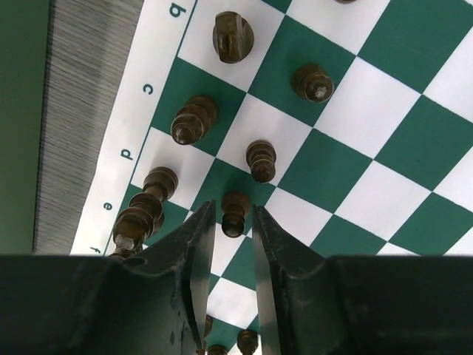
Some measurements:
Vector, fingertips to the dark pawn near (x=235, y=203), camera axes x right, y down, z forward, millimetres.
2, -4, 3
